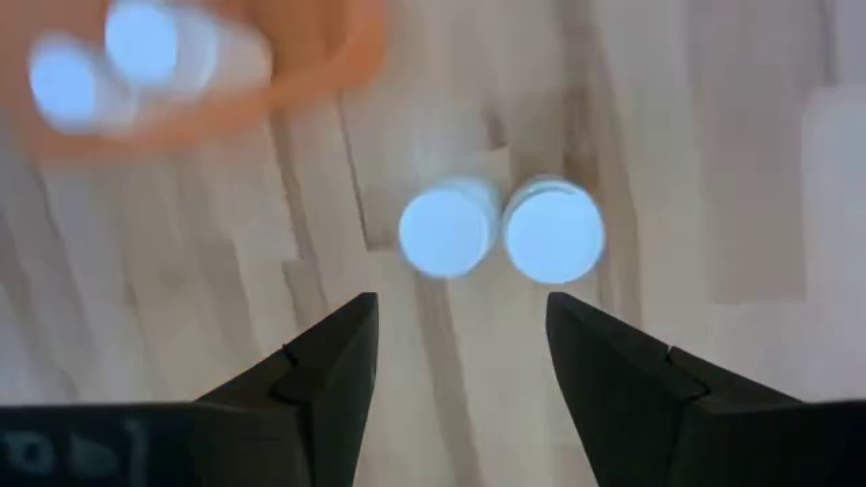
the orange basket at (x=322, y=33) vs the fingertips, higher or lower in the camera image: higher
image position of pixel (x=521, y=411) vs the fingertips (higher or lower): lower
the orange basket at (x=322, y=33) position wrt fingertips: 0.070 metres to the left, 0.079 metres up, 0.169 metres forward
